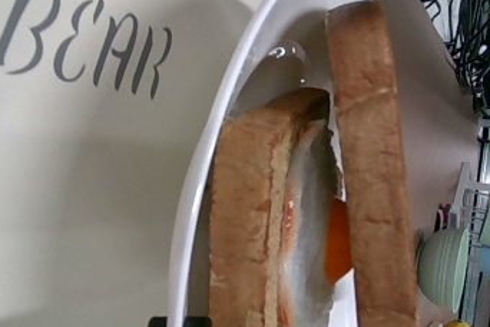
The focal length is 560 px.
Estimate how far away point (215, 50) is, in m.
0.26
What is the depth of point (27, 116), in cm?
17.1
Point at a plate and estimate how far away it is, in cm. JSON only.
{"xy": [282, 55], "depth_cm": 19.5}
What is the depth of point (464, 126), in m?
1.09
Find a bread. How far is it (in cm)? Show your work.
Position in the image: (381, 233)
Opposite edges: (349, 226), (411, 220)
Span in pixels = sqrt((411 - 349)**2 + (226 - 220)**2) = 62 px
Physical span ~ 1.7 cm
Depth = focal length * physical span / span in pixels = 560 * 1.7 / 62 = 15.4 cm
